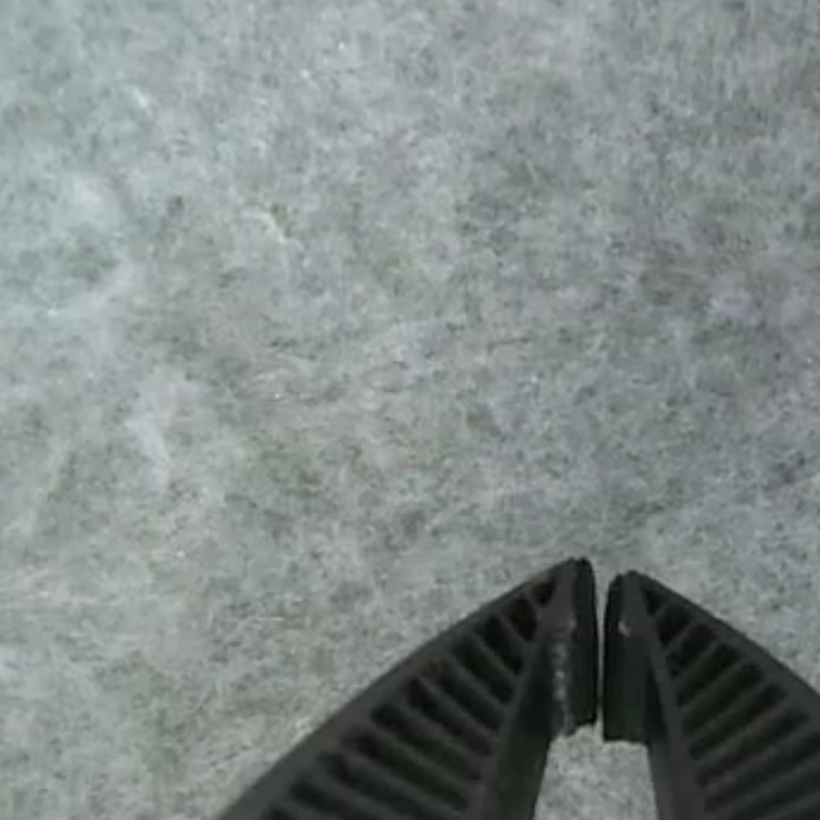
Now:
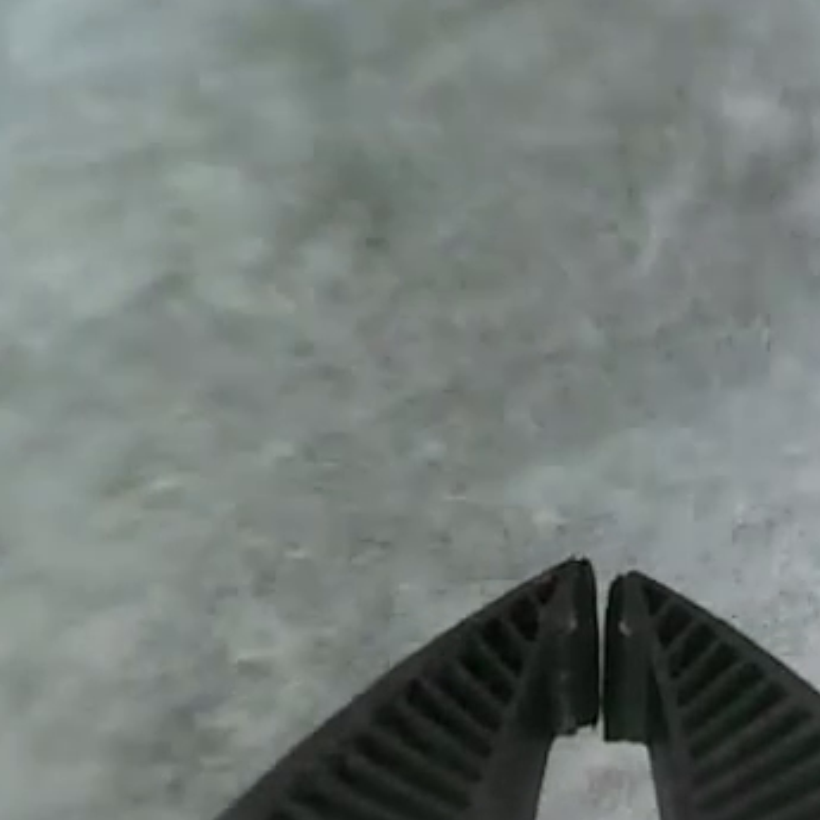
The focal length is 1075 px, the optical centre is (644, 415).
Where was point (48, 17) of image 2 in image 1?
out of view
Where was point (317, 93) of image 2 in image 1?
out of view
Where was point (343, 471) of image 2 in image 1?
out of view
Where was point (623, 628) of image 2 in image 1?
on the gripper
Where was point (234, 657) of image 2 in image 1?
out of view
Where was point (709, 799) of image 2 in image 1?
on the gripper
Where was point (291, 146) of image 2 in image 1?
out of view
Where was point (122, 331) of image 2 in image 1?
out of view
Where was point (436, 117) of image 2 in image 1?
out of view
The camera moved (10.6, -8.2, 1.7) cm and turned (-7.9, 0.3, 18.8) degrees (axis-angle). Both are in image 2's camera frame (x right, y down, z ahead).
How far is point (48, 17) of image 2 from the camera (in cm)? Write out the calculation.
Match in image 1: out of view, so can't triangulate
Depth by eye ≈ 14.2 cm
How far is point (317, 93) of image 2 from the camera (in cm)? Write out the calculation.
Match in image 1: out of view, so can't triangulate
Depth by eye ≈ 14.5 cm
